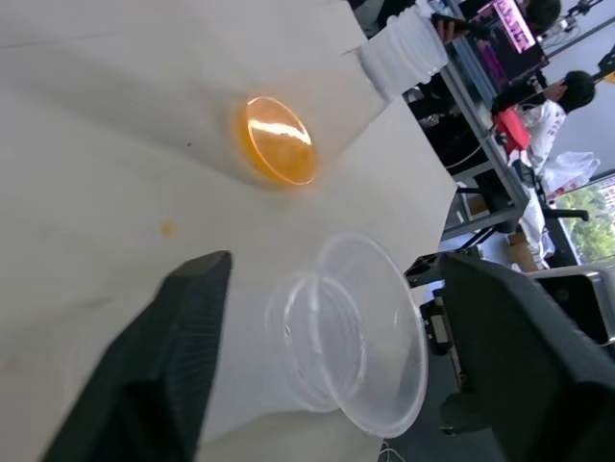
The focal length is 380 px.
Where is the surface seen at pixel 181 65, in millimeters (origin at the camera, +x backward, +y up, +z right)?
(-273, 123, -90)

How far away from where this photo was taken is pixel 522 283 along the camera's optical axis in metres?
0.075

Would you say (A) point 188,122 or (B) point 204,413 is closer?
(B) point 204,413

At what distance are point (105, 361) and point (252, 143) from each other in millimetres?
252

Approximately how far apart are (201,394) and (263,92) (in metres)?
0.293

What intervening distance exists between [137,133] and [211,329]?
18.7 cm

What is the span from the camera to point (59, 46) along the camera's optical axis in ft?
0.694

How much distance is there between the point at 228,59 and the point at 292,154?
0.306 ft

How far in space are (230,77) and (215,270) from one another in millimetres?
258

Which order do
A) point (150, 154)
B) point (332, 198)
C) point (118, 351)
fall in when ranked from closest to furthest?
point (118, 351), point (150, 154), point (332, 198)

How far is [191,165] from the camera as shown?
0.827 ft

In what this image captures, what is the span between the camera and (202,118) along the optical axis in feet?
0.891

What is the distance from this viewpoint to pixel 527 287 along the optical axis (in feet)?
0.243

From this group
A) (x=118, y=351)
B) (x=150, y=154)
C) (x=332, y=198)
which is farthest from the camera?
(x=332, y=198)

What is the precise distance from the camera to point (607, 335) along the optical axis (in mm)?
202

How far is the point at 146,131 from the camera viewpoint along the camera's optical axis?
23.5 centimetres

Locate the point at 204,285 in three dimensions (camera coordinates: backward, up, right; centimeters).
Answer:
(-7.9, -1.1, -2.1)

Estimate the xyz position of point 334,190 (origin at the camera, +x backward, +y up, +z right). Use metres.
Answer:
(-0.348, 0.041, 0.027)

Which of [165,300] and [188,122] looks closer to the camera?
[165,300]

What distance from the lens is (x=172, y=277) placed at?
8.1cm

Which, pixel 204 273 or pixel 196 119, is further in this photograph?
pixel 196 119

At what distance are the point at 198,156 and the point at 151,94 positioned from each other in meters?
0.049

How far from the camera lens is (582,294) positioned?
0.210 metres
